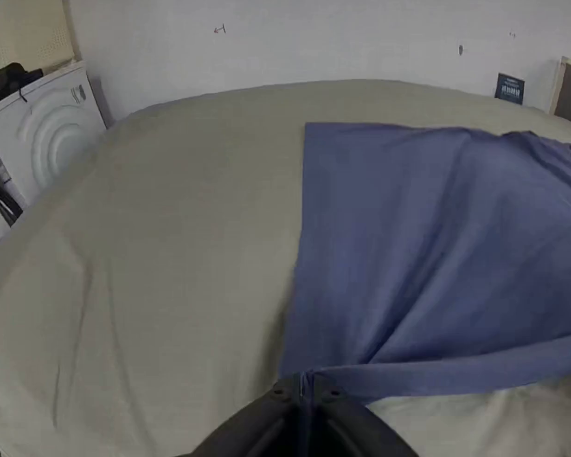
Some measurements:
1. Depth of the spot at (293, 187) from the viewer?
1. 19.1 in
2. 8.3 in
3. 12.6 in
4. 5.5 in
3.
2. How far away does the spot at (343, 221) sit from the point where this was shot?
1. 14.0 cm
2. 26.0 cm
2.
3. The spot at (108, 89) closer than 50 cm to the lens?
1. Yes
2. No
2.
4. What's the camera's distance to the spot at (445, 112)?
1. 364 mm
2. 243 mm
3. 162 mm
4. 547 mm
4.
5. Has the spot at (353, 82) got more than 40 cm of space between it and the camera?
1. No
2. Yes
2.
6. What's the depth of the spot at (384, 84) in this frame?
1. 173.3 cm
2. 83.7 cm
2.
